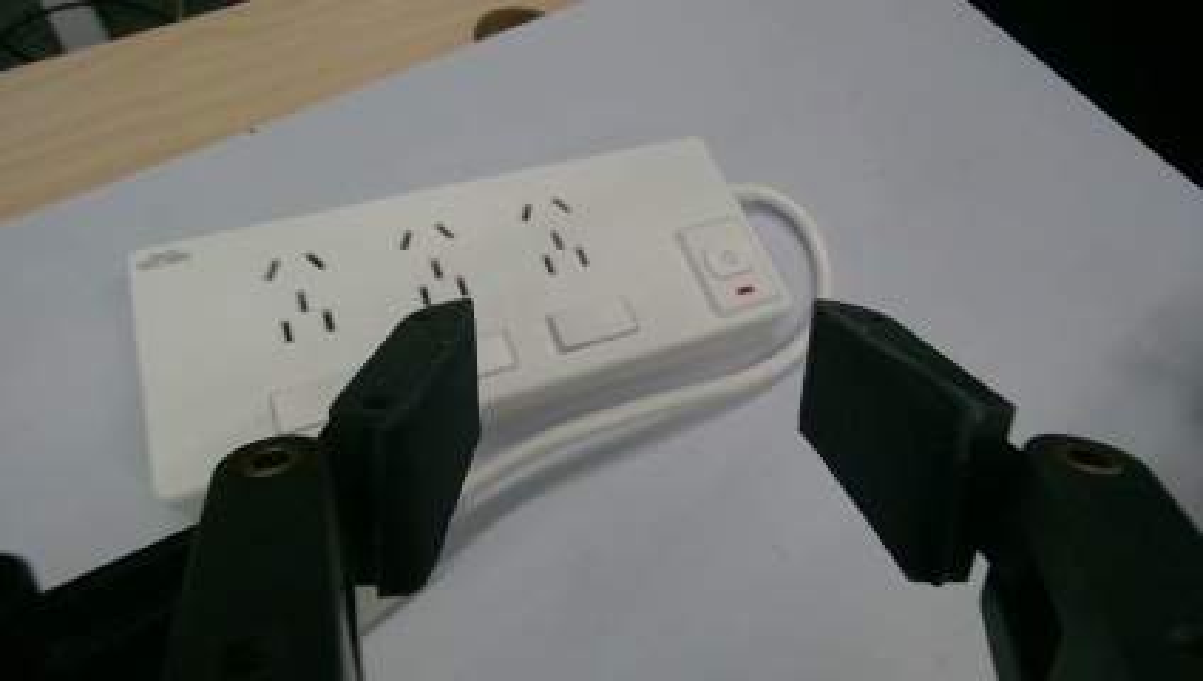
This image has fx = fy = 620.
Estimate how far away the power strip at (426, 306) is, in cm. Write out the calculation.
Actual span ≈ 20.8 cm
Edge pixels: (144, 386), (745, 217)
Apparent span = √((745 - 144)² + (386 - 217)²) = 624 px
Distance = focal length · actual span / apparent span = 620 · 20.8 / 624 = 20.7 cm
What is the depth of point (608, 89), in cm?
29.2
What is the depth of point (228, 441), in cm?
17.7
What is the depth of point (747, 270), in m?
0.226
